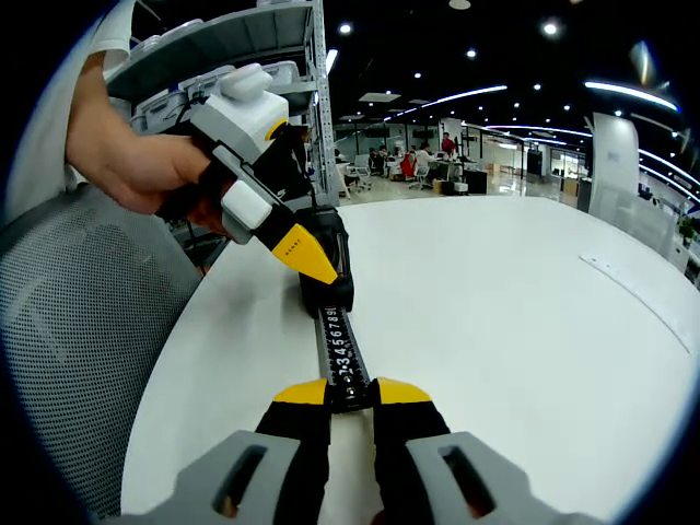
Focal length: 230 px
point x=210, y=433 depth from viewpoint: 9.7 cm
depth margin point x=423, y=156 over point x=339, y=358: 408.5 cm
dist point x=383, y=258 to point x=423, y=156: 477.5 cm
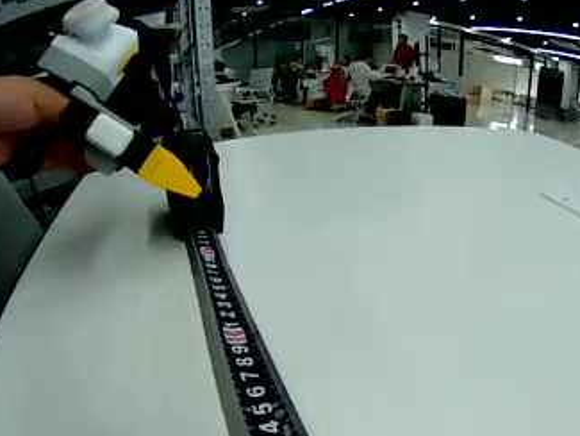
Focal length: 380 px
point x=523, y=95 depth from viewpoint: 538.6 cm
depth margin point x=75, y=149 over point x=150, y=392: 10.2 cm
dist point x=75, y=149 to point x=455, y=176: 42.3 cm
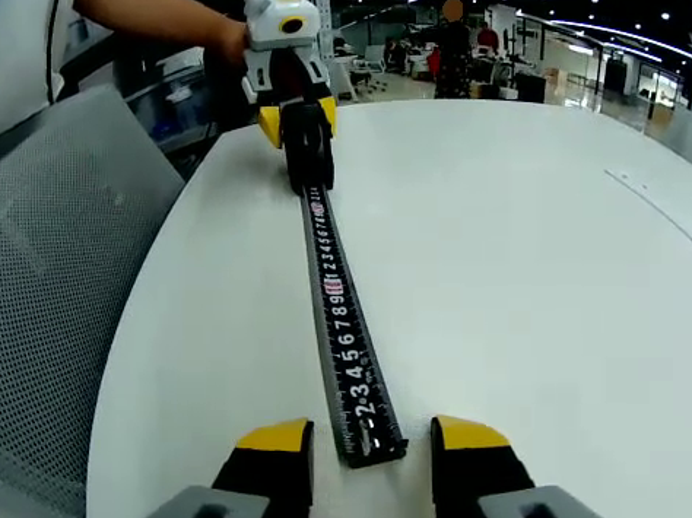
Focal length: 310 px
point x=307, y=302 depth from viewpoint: 18.9 cm
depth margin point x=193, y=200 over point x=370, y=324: 16.7 cm
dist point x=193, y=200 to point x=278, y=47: 20.6 cm
